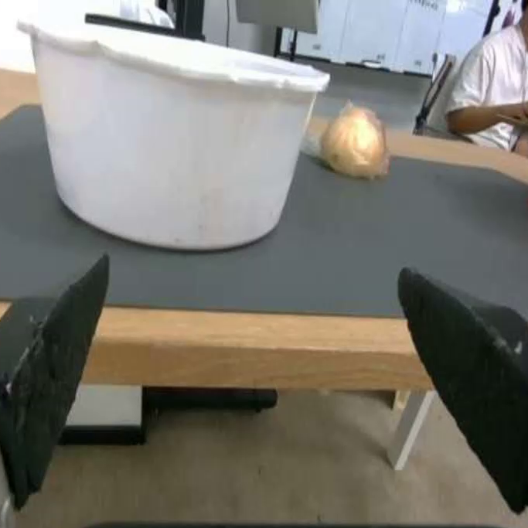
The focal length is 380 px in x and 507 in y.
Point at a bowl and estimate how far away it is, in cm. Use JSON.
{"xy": [169, 147], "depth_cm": 23.5}
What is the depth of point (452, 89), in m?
1.983
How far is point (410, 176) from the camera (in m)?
0.552
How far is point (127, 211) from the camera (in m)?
0.257
